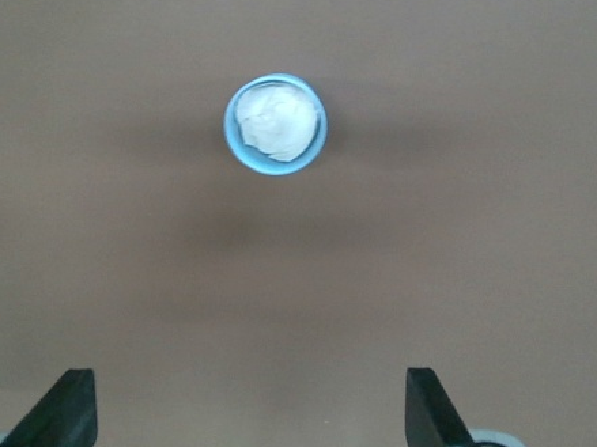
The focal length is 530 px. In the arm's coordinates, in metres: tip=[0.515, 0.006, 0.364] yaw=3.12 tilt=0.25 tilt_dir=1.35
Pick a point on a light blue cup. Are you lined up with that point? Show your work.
Light blue cup: at (249, 155)
Going straight down, the gripper lands at: (290, 140)
Gap right in the picture: about -0.034 m
Gap up in the picture: about -0.010 m
Picture right, in the arm's axes = (cos(yaw), sin(yaw)) = (cos(3.12), sin(3.12)) = (-1.000, 0.022)
Picture up, in the arm's axes = (-sin(yaw), cos(yaw)) = (-0.022, -1.000)
Move = gap right * picture right + gap up * picture up = -0.034 * (-1.000, 0.022) + (-0.010) * (-0.022, -1.000) = (0.034, 0.009) m
Goal = tip + move = (0.515, 0.006) + (0.034, 0.009) = (0.549, 0.015) m
Distance to move = sqrt(0.034^2 + 0.009^2) = 0.035 m
Lined up (within 0.02 m)? 0.035 >= 0.02, so no
